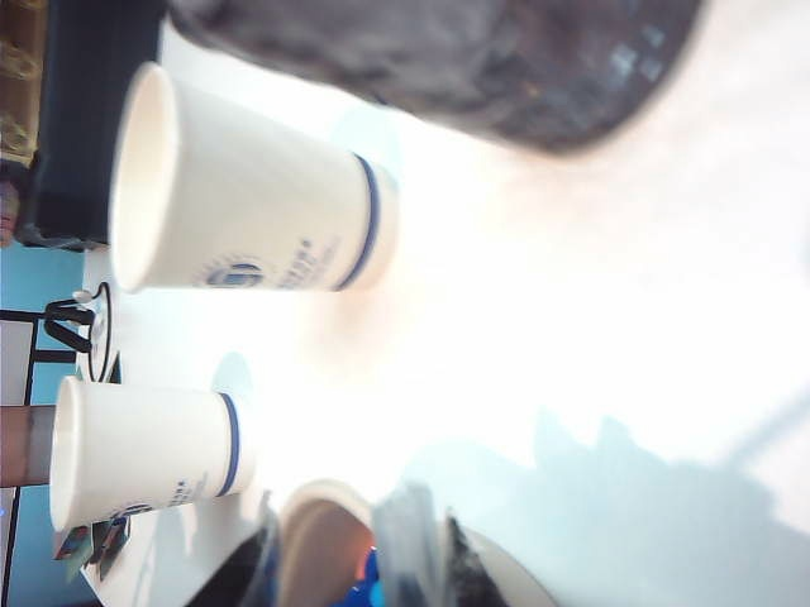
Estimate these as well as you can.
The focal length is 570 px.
Input: How far in the gripper's pointing direction does the paper cup near (136, 449) lie beyond the fingertips, in cm?
Output: 12.3 centimeters.
Input: how much to nudge the hand left or right for the paper cup near (136, 449)
Answer in cm.
Output: Left 11.9 centimeters.
